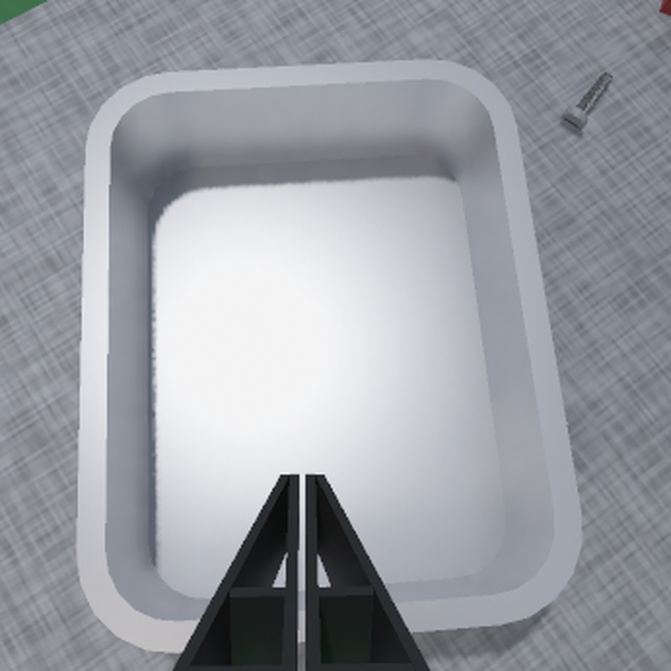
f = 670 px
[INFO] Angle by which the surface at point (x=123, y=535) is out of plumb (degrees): 0
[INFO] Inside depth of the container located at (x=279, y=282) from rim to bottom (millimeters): 54
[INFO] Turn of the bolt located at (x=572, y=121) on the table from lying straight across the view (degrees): 52
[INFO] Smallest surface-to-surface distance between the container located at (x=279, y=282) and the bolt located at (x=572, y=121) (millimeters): 53
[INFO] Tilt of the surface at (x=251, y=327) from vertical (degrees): 90
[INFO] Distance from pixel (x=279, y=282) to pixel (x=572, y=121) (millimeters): 154
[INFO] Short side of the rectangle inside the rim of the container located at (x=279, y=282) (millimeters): 136
